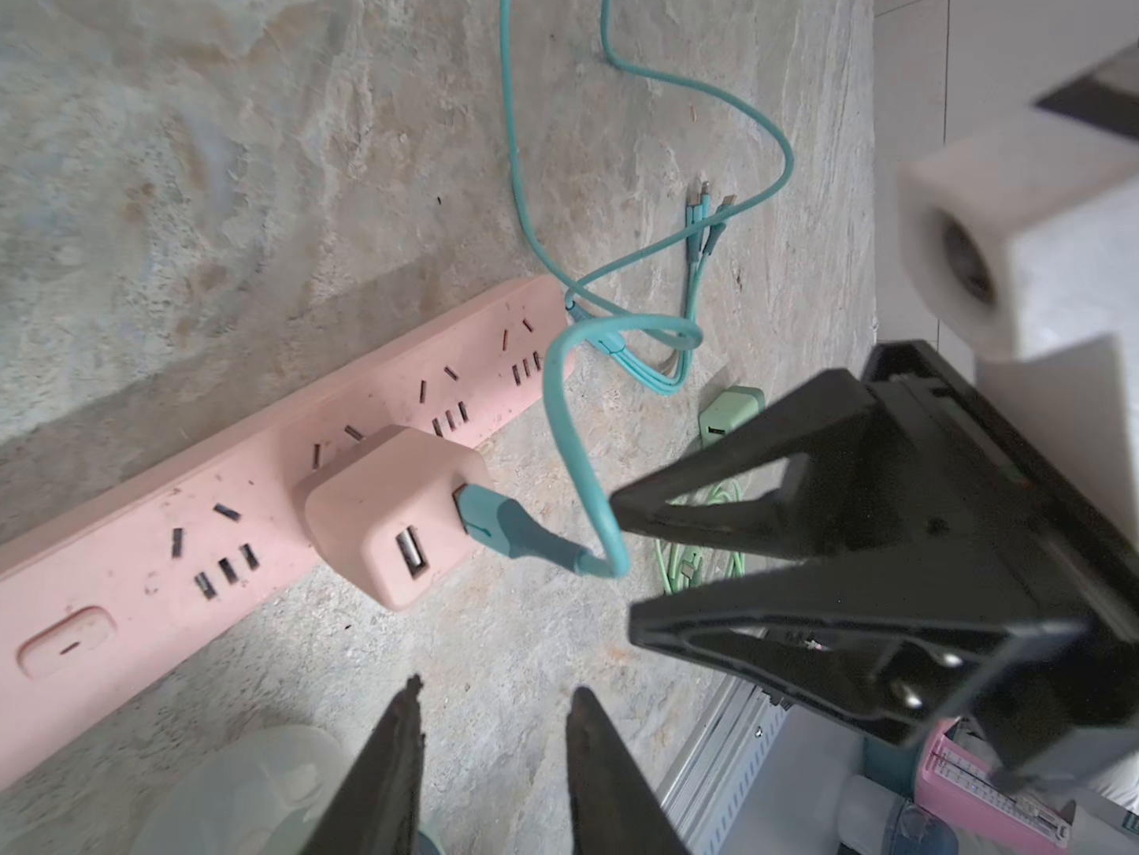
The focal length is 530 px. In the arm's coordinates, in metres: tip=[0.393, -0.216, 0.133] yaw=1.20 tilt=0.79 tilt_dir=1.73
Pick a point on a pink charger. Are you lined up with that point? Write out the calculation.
Pink charger: pixel (386, 514)
Going straight down, the gripper lands at: (363, 605)
Gap right in the picture ≈ 0.003 m
Gap up in the picture ≈ 0.023 m
Picture right, in the arm's axes = (cos(yaw), sin(yaw)) = (cos(1.20), sin(1.20)) = (0.362, 0.932)
Picture up, in the arm's axes = (-sin(yaw), cos(yaw)) = (-0.932, 0.362)
Move = gap right × picture right + gap up × picture up = 0.003 × (0.362, 0.932) + 0.023 × (-0.932, 0.362) = (-0.020, 0.011) m
New position = tip + move = (0.393, -0.216) + (-0.020, 0.011) = (0.373, -0.205) m
Distance to move = √((-0.020)² + 0.011²) = 0.023 m
Lined up (within 0.02 m)? 0.023 ≥ 0.02, so no
